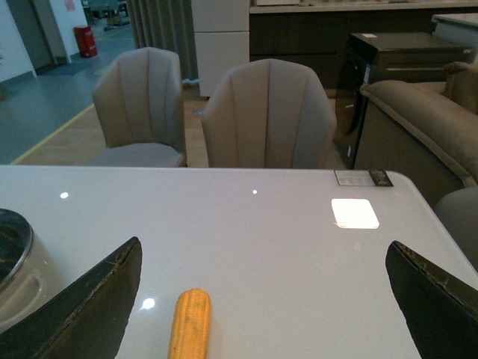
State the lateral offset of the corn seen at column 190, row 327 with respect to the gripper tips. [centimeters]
left by 7
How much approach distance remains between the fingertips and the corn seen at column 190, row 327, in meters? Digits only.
0.16
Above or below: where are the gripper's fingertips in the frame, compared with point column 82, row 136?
below
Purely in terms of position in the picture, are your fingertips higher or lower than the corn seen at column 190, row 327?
higher
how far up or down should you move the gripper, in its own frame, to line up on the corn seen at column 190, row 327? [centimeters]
down by 28
